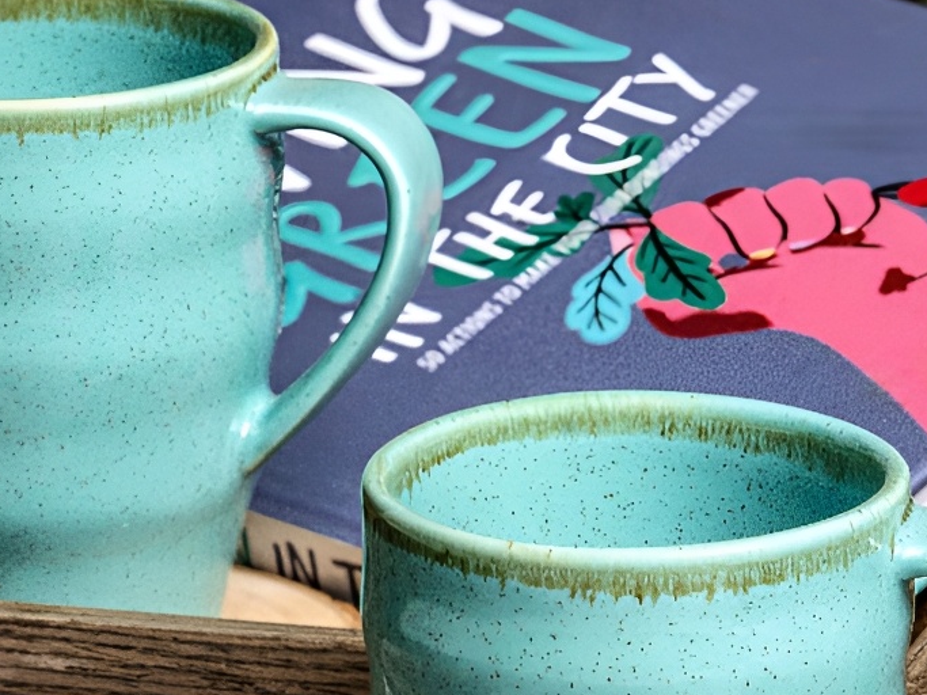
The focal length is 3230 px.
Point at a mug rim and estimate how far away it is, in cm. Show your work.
Position in the image: (633, 558)
Edges: (363, 487), (910, 502)
Apparent size = sqrt((910 - 363)^2 + (502 - 487)^2) = 547 px
True size: about 9.8 cm
Distance from the camera = focal length * true size / apparent size = 3230 * 9.8 / 547 = 57.9 cm
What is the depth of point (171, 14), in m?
0.783
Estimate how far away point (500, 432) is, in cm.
62.9
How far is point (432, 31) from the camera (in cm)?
90.5
